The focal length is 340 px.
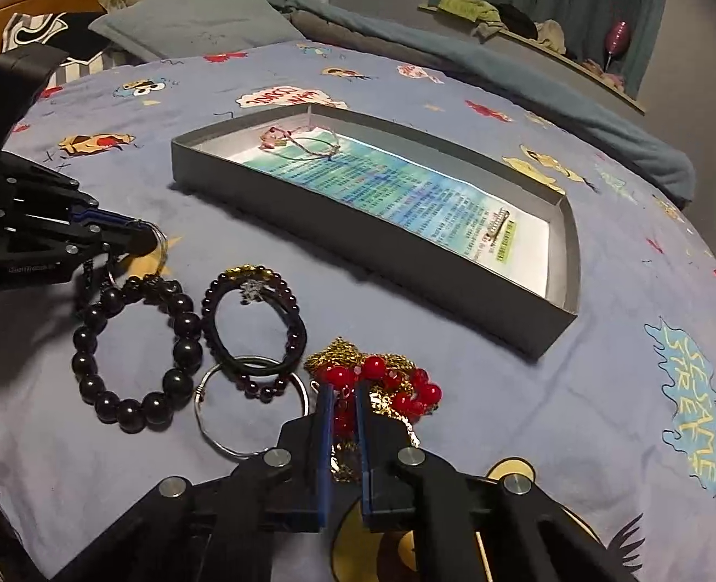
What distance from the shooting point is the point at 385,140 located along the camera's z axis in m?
0.330

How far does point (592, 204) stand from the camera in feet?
1.268

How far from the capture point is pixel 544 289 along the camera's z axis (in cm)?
20.8

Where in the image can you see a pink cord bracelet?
[306, 144]

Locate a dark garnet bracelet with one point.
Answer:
(253, 329)

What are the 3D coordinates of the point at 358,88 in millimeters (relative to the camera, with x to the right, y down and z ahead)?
(5, -390, 567)

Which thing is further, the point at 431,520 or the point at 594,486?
the point at 594,486

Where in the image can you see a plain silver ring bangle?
(246, 418)

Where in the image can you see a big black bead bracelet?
(136,357)

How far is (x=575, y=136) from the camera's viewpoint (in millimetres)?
851

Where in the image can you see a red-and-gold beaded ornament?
[376,384]

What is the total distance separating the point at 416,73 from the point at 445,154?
726 mm

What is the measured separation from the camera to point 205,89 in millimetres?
446

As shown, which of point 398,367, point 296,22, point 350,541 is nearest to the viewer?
point 350,541

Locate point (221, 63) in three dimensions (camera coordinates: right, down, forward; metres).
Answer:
(-0.293, -0.514, 0.581)

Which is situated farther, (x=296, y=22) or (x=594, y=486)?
(x=296, y=22)

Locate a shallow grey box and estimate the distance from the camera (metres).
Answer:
(399, 247), 0.169 metres

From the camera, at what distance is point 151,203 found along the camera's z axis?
0.699 feet

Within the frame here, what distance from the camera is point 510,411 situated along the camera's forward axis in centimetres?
13.6

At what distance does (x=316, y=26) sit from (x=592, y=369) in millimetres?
1400

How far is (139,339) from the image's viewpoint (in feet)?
0.482

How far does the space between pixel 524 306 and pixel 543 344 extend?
2.6 centimetres
